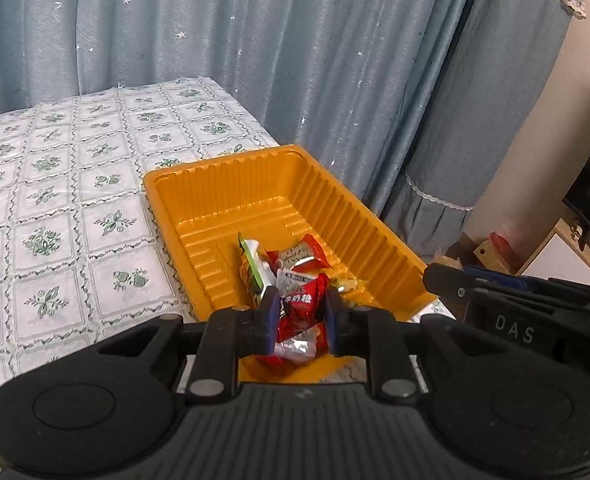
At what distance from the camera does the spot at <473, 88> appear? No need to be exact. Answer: 926 mm.
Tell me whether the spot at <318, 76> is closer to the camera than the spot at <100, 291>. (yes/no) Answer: No.
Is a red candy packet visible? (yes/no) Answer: Yes.
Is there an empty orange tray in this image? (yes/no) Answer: No.
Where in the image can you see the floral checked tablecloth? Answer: <48, 200>
